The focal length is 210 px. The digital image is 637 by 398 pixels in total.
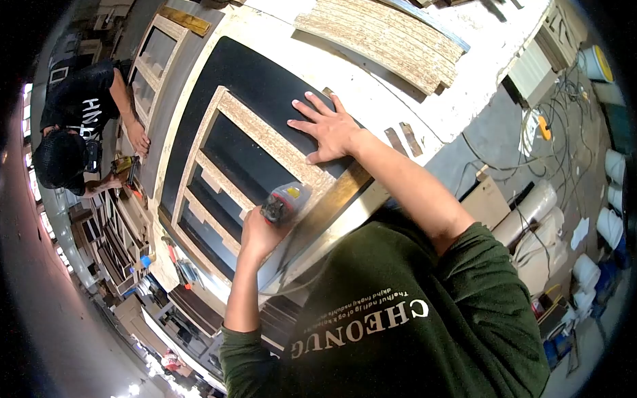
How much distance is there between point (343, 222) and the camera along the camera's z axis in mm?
476

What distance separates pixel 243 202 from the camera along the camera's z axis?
19.93 inches

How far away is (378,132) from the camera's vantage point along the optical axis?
1.279ft

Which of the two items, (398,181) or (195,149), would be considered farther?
(195,149)

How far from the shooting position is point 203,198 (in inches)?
22.26

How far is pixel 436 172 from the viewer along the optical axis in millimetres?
1135

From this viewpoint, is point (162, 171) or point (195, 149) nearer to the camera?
point (195, 149)

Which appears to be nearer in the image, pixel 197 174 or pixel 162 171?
pixel 197 174

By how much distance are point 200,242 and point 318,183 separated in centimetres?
51.7

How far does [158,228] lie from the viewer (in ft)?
2.645

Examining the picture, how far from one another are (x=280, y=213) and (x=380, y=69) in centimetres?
33.0

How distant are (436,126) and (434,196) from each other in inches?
7.99

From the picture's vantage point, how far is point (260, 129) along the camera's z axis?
0.427m

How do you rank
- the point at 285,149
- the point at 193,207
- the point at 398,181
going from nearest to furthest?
the point at 398,181 < the point at 285,149 < the point at 193,207

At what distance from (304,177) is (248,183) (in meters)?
0.164

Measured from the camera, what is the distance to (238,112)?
43.1 centimetres

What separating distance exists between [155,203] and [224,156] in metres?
0.561

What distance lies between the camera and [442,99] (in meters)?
0.323

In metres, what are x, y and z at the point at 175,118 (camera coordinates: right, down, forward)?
(-0.487, -0.276, 0.554)

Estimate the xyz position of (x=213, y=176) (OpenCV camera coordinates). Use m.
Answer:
(-0.283, -0.062, 0.513)

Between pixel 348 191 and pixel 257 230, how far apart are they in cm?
19.5

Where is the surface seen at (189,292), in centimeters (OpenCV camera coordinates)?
(-66.1, 47.3, 83.8)

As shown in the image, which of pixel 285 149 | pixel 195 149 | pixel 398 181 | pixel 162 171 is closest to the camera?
pixel 398 181
